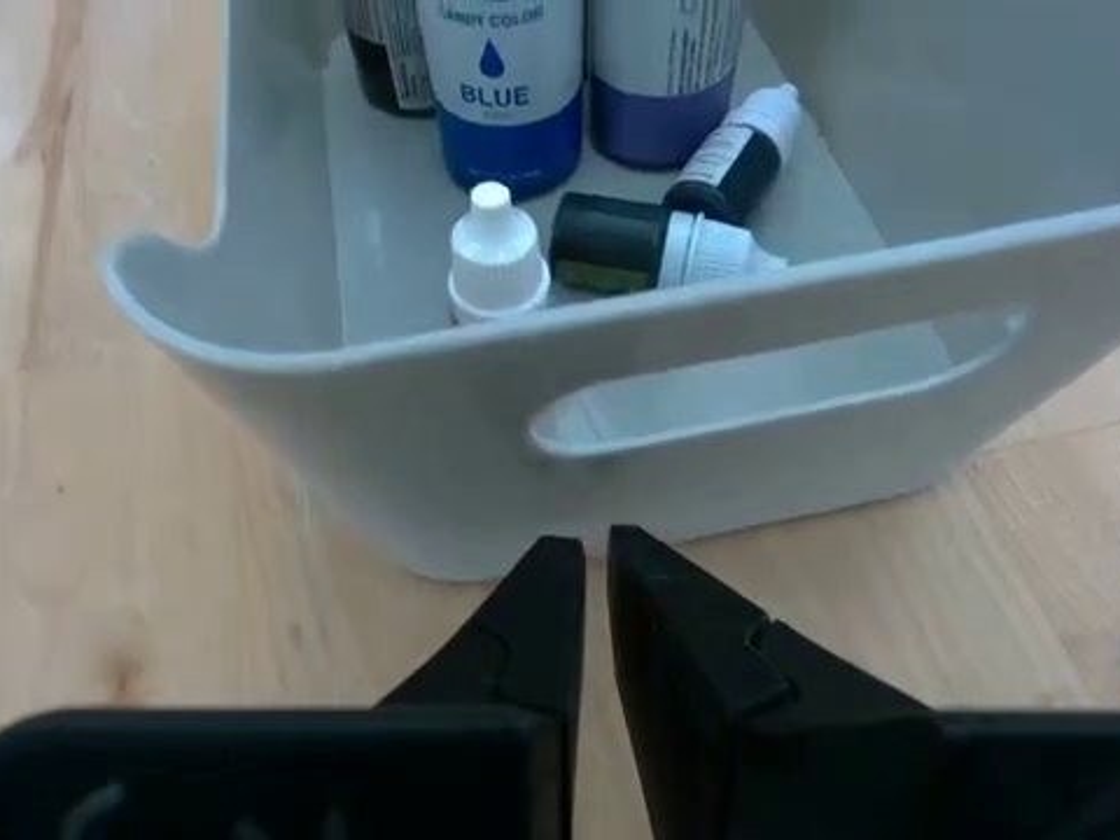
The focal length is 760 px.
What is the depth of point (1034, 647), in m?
0.128
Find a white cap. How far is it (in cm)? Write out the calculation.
Position in the image: (500, 269)
Edges: (453, 259), (537, 240)
Span in pixels = sqrt((537 - 453)**2 + (259 - 240)**2) = 86 px
Physical span ~ 1.4 cm
Depth = focal length * physical span / span in pixels = 760 * 1.4 / 86 = 12.4 cm
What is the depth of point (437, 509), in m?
0.104
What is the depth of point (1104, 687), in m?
0.125
